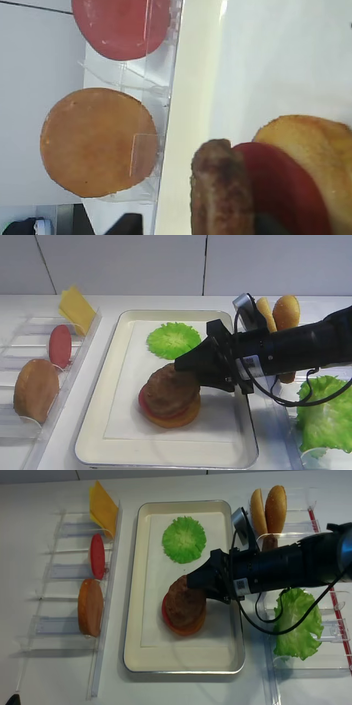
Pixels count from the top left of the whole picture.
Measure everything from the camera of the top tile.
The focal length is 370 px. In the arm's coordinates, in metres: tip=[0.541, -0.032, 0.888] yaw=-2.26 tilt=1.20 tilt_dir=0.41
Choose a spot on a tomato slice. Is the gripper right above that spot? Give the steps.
Tomato slice: pixel (281, 196)
Spot straight below the gripper: (291, 226)
Error right in the image ≈ -0.003 m
Error up in the image ≈ 0.010 m
Image right, in the arm's axes = (cos(yaw), sin(yaw)) = (cos(-2.26), sin(-2.26)) = (-0.636, -0.772)
Image up, in the arm's axes = (-sin(yaw), cos(yaw)) = (0.772, -0.636)
Move = error right · image right + error up · image up = -0.003 · (-0.636, -0.772) + 0.010 · (0.772, -0.636) = (0.010, -0.004) m
Goal = tip + move = (0.541, -0.032) + (0.010, -0.004) = (0.551, -0.036) m
Length of the move = √(0.010² + (-0.004)²) = 0.011 m
Lined up (within 0.02 m)? 0.011 < 0.02, so yes
